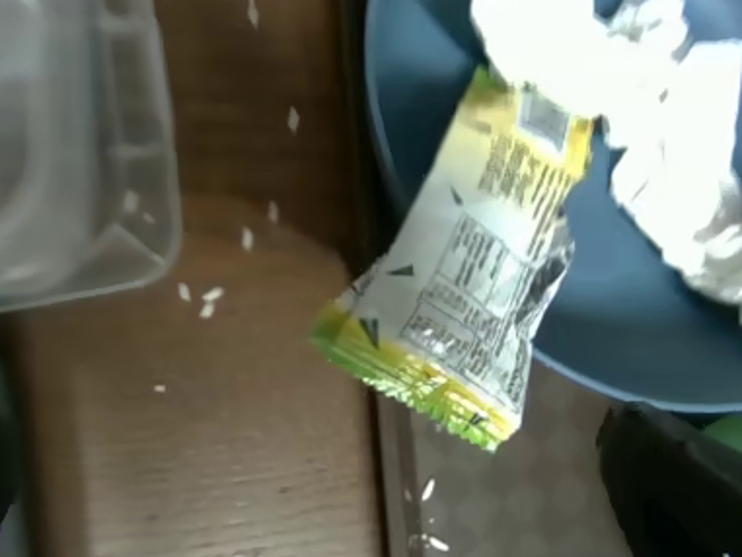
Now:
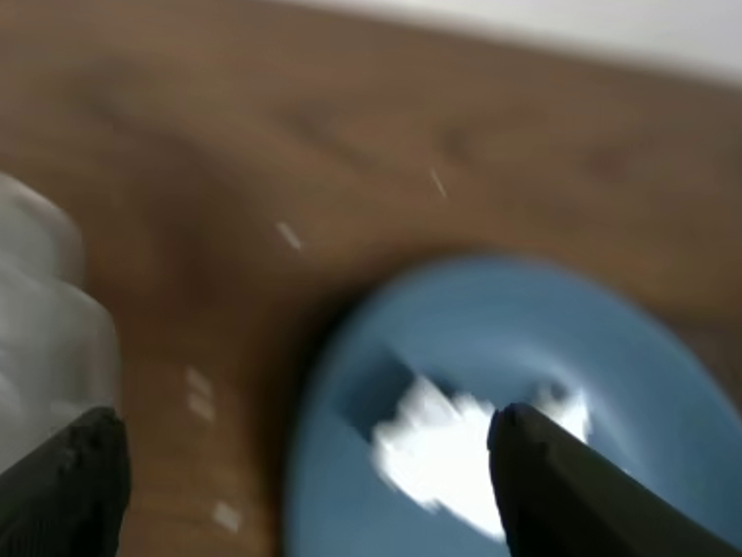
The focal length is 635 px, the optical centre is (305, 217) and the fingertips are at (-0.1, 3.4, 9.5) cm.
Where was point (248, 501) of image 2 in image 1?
[318, 106]
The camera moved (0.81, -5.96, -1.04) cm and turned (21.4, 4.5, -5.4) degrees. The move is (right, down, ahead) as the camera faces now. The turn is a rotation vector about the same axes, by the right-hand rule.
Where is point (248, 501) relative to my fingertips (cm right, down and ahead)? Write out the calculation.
In image 1: (318, 106)
Lens distortion: small
Without the rotation = (318, 106) rotated by (-21.4, -4.5, 5.4) degrees = (267, 345)
Shift in y = 345 - 501 = -156 px
Pixels from centre = 345 - 217 = 128 px
Depth = (focal length * move down - pixels from centre * move ahead) / shift = (635 * (-5.96) - 128 * (-1.04)) / (-156) = (-3784.6 - (-133.12)) / (-156) = -3651.48 / (-156) = 23.4 cm
Right of the camera = (x - centre x) * depth / focal length = (248 - 305) * 23.4 / 635 = -2.1 cm
Down from the camera = (y - centre y) * depth / focal length = (501 - 217) * 23.4 / 635 = 10.5 cm
Offset = (right, down, depth) - fingertips = (-2.1, 10.5, 23.4) - (-0.1, 3.4, 9.5) = (-2.0, 7.1, 13.9) cm
If I closed now, would that point be between the fingertips? no
